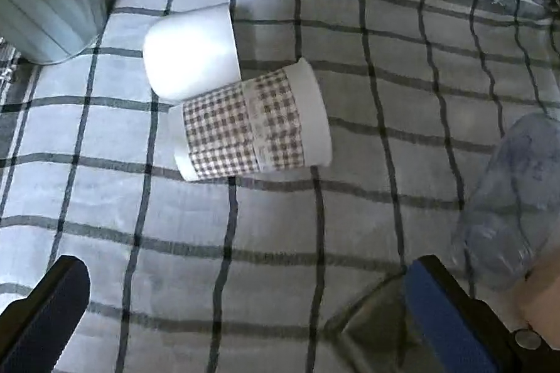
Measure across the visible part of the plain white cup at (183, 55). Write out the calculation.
Actual size: about 6.5 cm
Endpoints: (144, 64), (236, 45)
Size in pixels = sqrt((236 - 144)^2 + (64 - 45)^2) = 94 px
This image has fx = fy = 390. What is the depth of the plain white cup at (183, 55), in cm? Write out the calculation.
Depth = focal length * actual size / size in pixels = 390 * 6.5 / 94 = 27.0 cm
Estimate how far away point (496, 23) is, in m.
0.343
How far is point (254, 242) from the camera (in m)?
0.252
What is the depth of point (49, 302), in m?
0.081
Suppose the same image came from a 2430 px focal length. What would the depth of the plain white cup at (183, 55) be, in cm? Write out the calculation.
Depth = focal length * actual size / size in pixels = 2430 * 6.5 / 94 = 168.0 cm
